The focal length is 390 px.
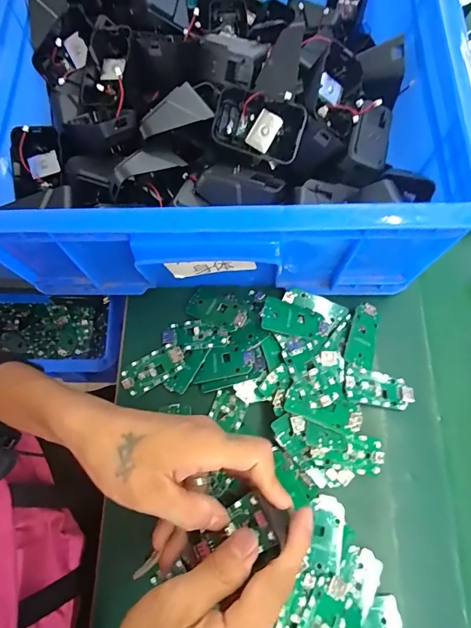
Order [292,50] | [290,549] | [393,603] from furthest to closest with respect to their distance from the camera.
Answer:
[292,50], [393,603], [290,549]

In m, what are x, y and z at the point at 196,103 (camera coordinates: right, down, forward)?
(-0.034, -0.176, 0.326)

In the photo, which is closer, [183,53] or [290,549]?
[290,549]

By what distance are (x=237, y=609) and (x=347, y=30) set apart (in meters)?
0.583

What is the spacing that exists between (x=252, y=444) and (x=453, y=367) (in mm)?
246

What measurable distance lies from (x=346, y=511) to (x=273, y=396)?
0.113 meters

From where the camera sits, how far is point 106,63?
0.359m

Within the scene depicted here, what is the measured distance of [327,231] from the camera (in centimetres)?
28.2

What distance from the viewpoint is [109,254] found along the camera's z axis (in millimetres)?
324

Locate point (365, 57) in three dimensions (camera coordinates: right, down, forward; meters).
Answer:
(0.112, -0.223, 0.349)

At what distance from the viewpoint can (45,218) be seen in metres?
0.263

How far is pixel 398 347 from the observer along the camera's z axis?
0.377 m

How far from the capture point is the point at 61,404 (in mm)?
256

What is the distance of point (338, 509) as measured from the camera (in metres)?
0.322

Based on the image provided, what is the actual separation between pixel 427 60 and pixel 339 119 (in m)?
0.083

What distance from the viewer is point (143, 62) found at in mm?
347

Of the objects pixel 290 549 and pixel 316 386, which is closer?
pixel 290 549

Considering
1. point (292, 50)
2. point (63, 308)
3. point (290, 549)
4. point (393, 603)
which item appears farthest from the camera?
point (63, 308)

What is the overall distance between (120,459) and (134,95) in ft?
1.078

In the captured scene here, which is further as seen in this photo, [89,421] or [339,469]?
[339,469]

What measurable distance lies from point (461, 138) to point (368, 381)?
0.202 meters

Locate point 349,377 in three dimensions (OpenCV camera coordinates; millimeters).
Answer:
(101, 58, 351)

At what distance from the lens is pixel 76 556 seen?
40.5 centimetres
